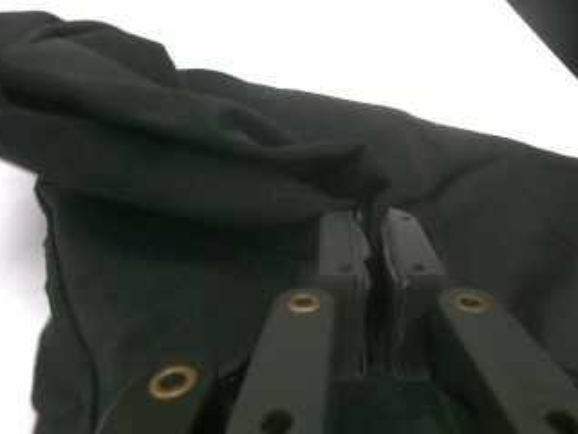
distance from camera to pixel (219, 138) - 15.7cm
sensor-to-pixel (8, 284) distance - 13.5cm
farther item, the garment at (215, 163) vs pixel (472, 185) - Pixel (472, 185)
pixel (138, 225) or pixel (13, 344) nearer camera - Pixel (13, 344)
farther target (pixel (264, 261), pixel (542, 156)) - Pixel (542, 156)
